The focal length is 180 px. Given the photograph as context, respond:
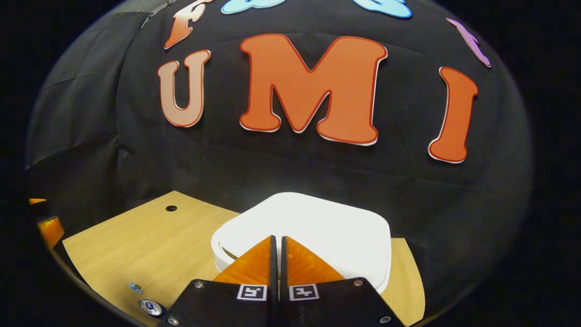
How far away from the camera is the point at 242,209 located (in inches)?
24.13

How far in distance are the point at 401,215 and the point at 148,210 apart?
3.107ft

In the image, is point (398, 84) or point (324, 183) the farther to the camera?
point (324, 183)

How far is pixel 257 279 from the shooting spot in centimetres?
7.6

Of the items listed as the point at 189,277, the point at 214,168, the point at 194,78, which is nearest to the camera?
the point at 189,277

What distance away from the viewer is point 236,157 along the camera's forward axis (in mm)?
502

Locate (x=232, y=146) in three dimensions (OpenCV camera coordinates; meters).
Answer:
(-0.170, -0.057, 0.486)

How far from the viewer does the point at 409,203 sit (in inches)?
16.19

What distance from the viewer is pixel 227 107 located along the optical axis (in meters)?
0.428

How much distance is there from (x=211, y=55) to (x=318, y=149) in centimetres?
43.1

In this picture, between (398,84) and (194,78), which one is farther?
(194,78)

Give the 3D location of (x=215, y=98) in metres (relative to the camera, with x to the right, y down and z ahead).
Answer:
(-0.207, -0.210, 0.423)

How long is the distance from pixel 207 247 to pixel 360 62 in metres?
0.693

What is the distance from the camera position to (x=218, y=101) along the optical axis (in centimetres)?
42.5

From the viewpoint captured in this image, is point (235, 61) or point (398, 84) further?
point (235, 61)

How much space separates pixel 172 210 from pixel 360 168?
0.708 m

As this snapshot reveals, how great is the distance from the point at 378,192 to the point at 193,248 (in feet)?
1.891

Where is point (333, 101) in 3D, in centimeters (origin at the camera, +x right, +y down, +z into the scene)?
(9.8, -15.6, 35.5)

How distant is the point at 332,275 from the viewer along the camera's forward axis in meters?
0.081

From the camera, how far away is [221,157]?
1.703 feet

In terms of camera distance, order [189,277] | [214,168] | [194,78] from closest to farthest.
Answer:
1. [189,277]
2. [194,78]
3. [214,168]

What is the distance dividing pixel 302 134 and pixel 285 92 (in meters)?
0.123

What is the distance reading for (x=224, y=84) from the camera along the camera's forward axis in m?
0.397
